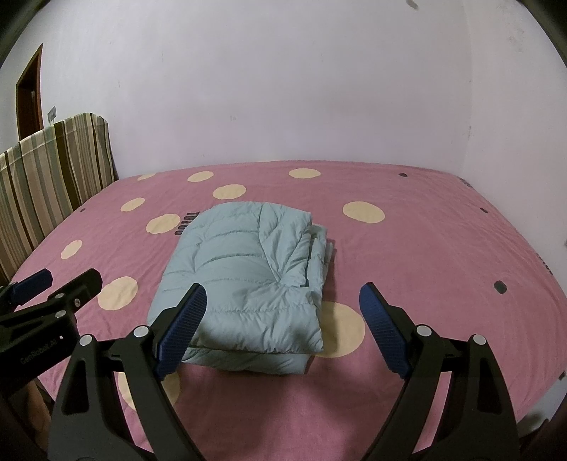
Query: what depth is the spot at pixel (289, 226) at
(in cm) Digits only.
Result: 35.5
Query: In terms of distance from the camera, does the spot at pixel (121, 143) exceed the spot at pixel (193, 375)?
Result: yes
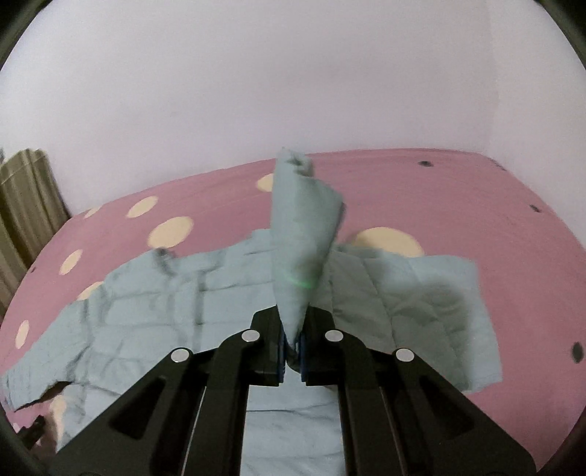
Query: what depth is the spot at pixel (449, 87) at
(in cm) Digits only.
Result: 42.4
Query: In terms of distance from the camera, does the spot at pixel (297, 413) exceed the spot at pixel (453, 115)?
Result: no
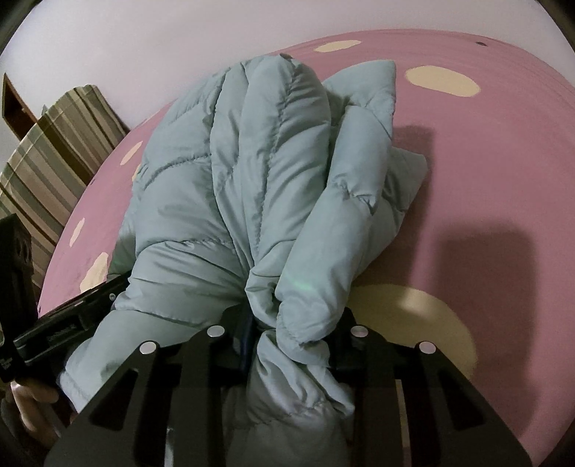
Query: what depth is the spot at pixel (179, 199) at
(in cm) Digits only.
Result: 12.3
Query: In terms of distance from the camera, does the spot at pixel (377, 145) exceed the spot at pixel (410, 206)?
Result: no
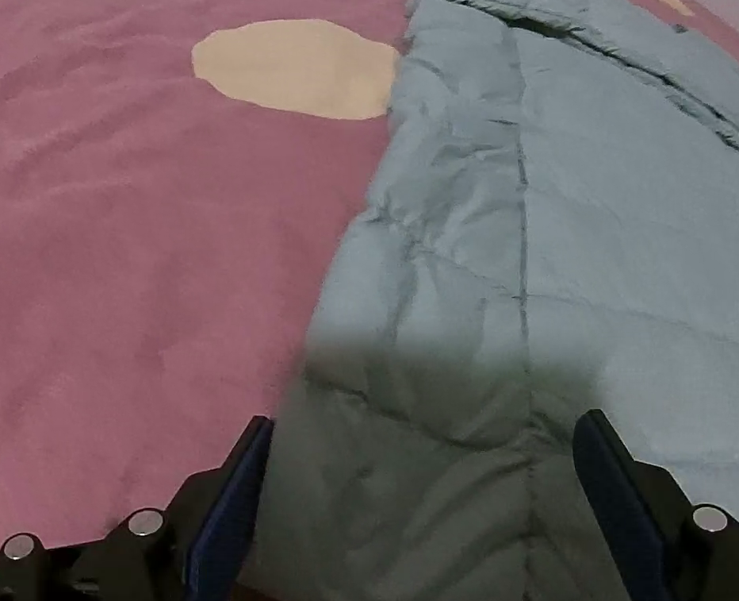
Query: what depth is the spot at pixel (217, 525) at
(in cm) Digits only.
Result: 7.8
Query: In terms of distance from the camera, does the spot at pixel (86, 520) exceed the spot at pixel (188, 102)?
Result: no
